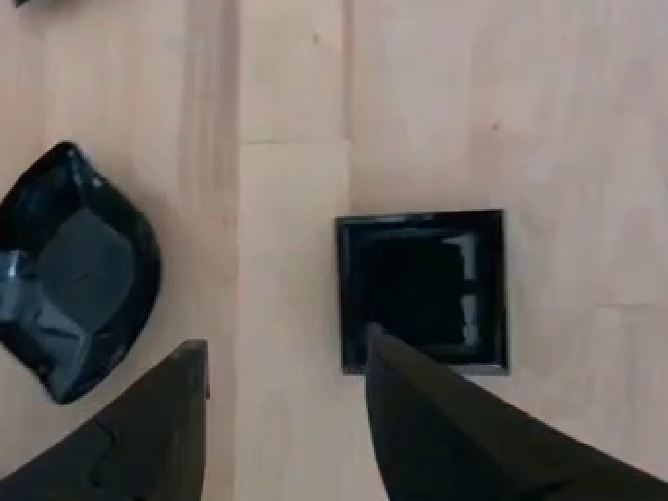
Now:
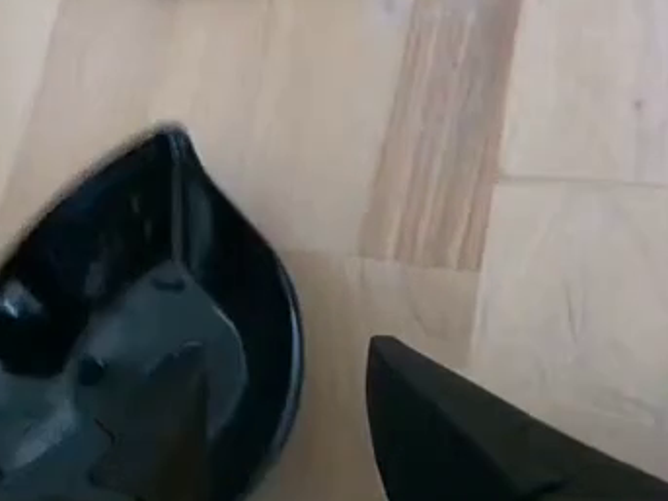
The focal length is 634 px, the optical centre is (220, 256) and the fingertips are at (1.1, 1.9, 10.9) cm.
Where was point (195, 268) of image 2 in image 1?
[95, 212]
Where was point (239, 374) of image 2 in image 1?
[131, 266]
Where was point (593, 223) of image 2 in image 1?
[282, 162]
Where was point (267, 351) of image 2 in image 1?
[144, 255]
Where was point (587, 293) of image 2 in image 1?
[282, 198]
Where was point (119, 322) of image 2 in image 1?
[62, 245]
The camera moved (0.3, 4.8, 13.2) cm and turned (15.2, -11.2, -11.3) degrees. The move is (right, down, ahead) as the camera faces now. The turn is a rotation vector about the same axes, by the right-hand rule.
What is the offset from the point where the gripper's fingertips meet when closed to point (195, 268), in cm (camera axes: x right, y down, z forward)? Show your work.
Match in image 1: (95, 212)
Lens distortion: small
With the camera's turn undone = (95, 212) rotated by (-15.2, 11.2, 11.3) degrees = (214, 369)
Disparity in y = 369 − 268 = 101 px
Pixels from centre = 369 − 256 = 113 px
Depth = (focal length × move down − pixels from centre × move ahead) / disparity = (634 × 4.8 − 113 × 13.2) / 101 = (3043.2 − 1491.6) / 101 = 1551.6 / 101 = 15.4 cm
Right of the camera = (x − centre x) × depth / focal length = (195 − 220) × 15.4 / 634 = -0.6 cm
Down from the camera = (y − centre y) × depth / focal length = (268 − 256) × 15.4 / 634 = 0.3 cm
Offset = (right, down, depth) − fingertips = (-0.6, 0.3, 15.4) − (1.1, 1.9, 10.9) = (-1.7, -1.6, 4.5) cm
If I closed now, would that point be between the fingertips? no
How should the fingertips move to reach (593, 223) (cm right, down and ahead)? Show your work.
Match in image 1: (282, 162)
Lens distortion: small
With the camera's turn undone = (282, 162) rotated by (-15.2, 11.2, 11.3) degrees = (412, 358)
Disparity in x = 412 − 593 = -181 px
Pixels from centre = 412 − 220 = 192 px
Depth = (focal length × move right − pixels from centre × move ahead) / disparity = (634 × 0.3 − 192 × 13.2) / (-181) = (190.2 − 2534.4) / (-181) = -2344.2 / (-181) = 13.0 cm
Right of the camera = (x − centre x) × depth / focal length = (593 − 220) × 13.0 / 634 = 7.6 cm
Down from the camera = (y − centre y) × depth / focal length = (223 − 256) × 13.0 / 634 = -0.7 cm
Offset = (right, down, depth) − fingertips = (7.6, -0.7, 13.0) − (1.1, 1.9, 10.9) = (6.5, -2.6, 2.1) cm
If I closed now, would that point be between the fingertips? no
